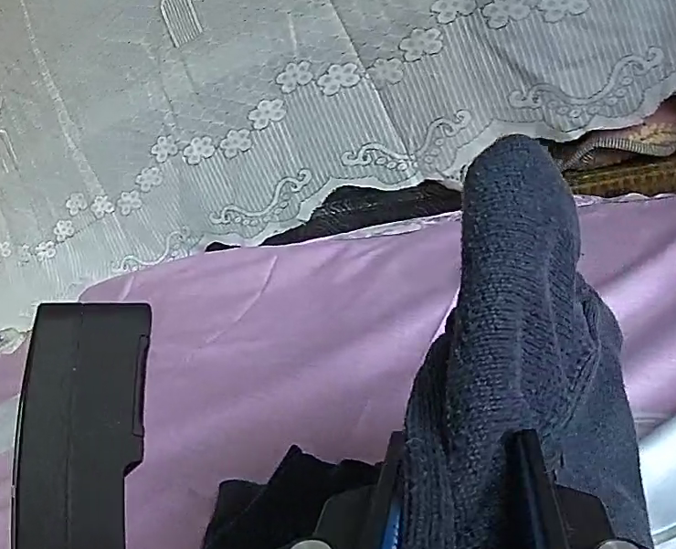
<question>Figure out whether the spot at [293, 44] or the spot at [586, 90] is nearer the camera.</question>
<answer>the spot at [586, 90]</answer>
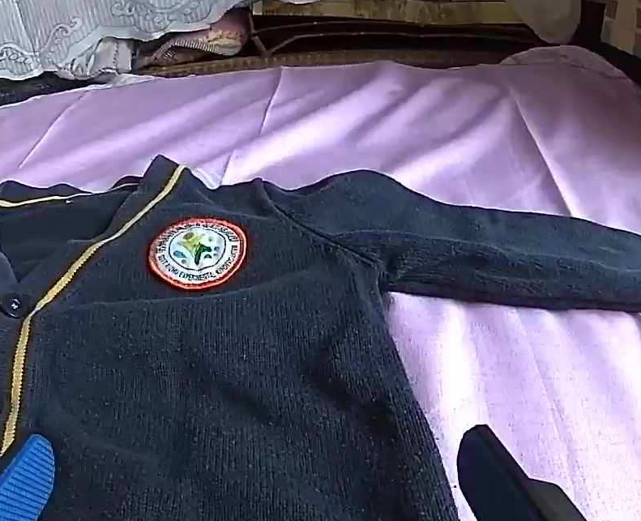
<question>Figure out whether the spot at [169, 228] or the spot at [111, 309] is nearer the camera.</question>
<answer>the spot at [111, 309]</answer>
